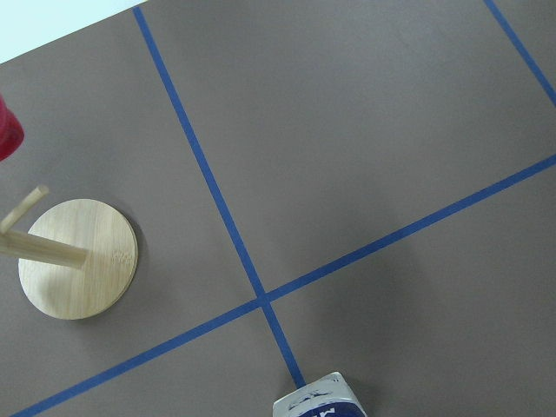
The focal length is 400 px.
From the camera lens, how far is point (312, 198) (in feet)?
1.475

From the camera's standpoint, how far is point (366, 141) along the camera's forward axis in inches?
18.20

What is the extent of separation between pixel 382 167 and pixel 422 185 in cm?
4.8

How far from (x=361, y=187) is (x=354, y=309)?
0.438ft

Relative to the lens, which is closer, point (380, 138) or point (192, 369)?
point (192, 369)

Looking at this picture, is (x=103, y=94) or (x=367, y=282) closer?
(x=367, y=282)

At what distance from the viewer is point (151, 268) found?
1.438 feet

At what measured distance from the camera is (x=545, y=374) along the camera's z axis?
1.316 feet

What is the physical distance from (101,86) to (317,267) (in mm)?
337

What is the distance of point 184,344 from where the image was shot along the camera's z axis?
42.0cm

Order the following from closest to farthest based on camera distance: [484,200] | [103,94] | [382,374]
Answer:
[382,374]
[484,200]
[103,94]

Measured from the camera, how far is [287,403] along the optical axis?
14.23 inches

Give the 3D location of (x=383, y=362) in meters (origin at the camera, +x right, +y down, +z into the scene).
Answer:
(0.107, 0.154, 0.409)

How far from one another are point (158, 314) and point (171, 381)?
2.73 inches

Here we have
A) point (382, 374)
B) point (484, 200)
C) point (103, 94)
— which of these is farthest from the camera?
point (103, 94)

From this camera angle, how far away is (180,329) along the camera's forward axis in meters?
0.423

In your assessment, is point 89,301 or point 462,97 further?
point 462,97

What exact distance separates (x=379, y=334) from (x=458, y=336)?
8.0 cm

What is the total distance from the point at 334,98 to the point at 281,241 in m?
0.180

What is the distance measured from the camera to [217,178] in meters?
0.458

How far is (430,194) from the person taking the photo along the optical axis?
1.463 feet

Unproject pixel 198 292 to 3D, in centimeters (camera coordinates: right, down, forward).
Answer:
(-8.5, 8.7, 43.1)

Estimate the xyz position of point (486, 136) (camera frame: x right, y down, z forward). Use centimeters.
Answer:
(23.6, -8.4, 45.8)
